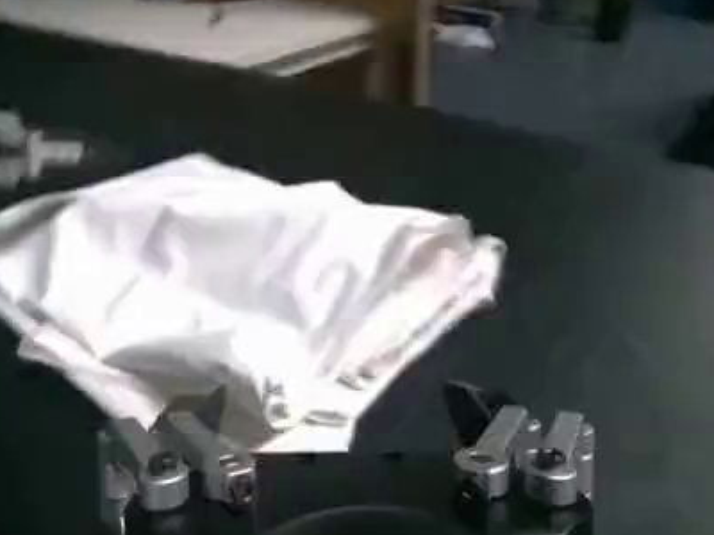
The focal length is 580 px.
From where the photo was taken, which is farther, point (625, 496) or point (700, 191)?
point (700, 191)

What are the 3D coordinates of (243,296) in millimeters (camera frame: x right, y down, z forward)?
(-66, 17, 332)

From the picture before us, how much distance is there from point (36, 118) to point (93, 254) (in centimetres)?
36.8

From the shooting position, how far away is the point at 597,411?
30.0 cm

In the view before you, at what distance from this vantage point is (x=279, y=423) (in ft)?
0.876

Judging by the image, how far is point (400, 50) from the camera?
50.39 inches

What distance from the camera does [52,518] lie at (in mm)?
233

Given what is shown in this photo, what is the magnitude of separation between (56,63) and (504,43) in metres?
4.426

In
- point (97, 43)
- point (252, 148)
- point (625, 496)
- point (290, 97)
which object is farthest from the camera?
point (97, 43)

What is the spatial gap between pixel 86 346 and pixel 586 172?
0.457 meters

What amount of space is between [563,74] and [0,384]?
13.997 feet

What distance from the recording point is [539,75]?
3.962 m

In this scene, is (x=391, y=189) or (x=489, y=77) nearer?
(x=391, y=189)

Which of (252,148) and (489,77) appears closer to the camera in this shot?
(252,148)

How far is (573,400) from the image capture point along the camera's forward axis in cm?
30.5

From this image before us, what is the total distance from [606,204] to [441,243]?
215mm

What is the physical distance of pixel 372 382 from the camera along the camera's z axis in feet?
0.984

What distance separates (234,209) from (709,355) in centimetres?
29.3

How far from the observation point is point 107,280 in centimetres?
34.6

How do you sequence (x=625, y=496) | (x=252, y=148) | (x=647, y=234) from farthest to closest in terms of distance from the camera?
(x=252, y=148), (x=647, y=234), (x=625, y=496)

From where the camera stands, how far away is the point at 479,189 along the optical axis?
1.692 ft

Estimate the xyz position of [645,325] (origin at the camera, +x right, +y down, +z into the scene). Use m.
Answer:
(0.171, 0.034, 0.361)

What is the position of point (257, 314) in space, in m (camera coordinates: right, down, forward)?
(-0.056, 0.026, 0.324)
